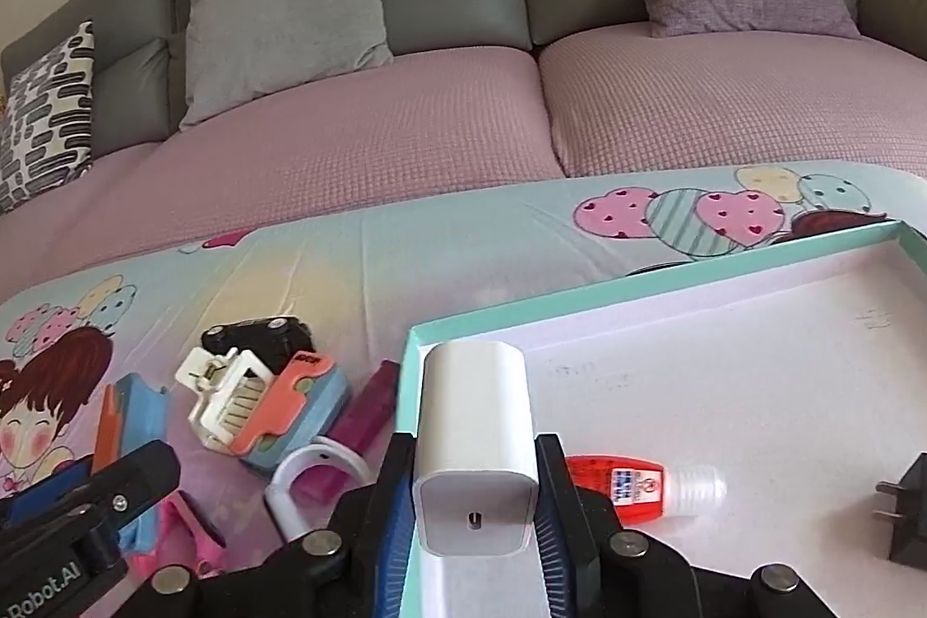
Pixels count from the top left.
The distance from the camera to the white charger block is 10 centimeters.
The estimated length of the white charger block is 6 centimeters.
